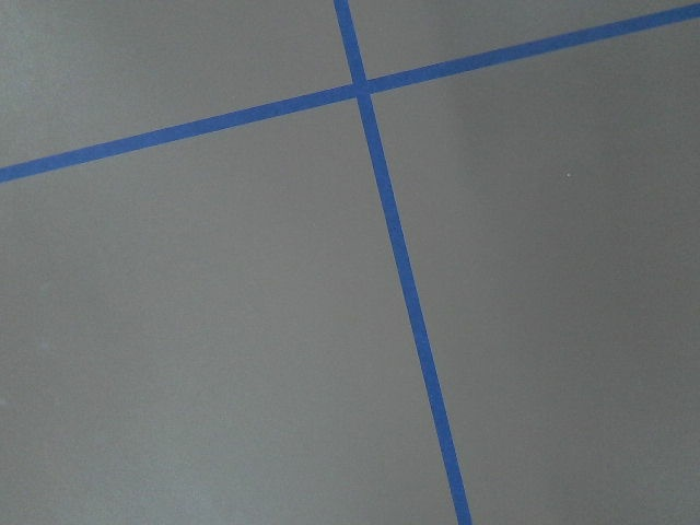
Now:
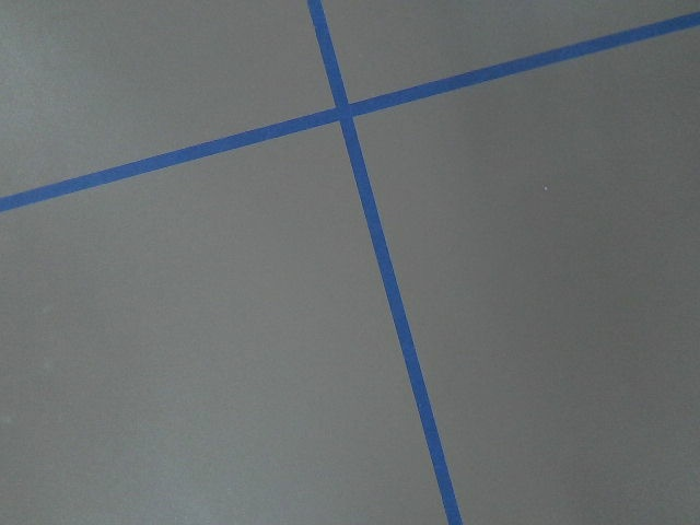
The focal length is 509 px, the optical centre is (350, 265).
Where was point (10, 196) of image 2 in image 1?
[8, 167]
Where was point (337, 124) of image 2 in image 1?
[354, 101]
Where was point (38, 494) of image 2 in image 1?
[33, 479]
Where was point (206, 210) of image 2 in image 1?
[214, 188]
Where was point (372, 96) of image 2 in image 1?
[391, 73]
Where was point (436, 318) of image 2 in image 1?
[451, 307]
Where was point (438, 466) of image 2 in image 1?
[448, 459]
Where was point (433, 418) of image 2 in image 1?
[445, 410]
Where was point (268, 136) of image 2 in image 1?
[281, 111]
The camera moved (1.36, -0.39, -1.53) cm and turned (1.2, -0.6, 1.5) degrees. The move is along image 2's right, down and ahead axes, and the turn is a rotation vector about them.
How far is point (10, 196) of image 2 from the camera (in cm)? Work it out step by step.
In image 1: (8, 167)
Lens distortion: small
Without the rotation = (8, 167) rotated by (-1.2, 0.6, -1.5) degrees = (15, 187)
Shift in y = 187 - 196 = -9 px, too small to triangulate
Estimated depth ≈ 37.6 cm
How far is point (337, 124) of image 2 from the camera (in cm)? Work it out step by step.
In image 1: (354, 101)
Lens distortion: small
Without the rotation = (354, 101) rotated by (-1.2, 0.6, -1.5) degrees = (355, 113)
Shift in x = 355 - 337 = 18 px
Pixels from centre = 355 - 350 = 5 px
Depth = (focal length × move right - pixels from centre × move ahead) / shift = (509 × 1.36 - 5 × (-1.53)) / 18 = (692.24 - (-7.65)) / 18 = 699.89 / 18 = 38.9 cm
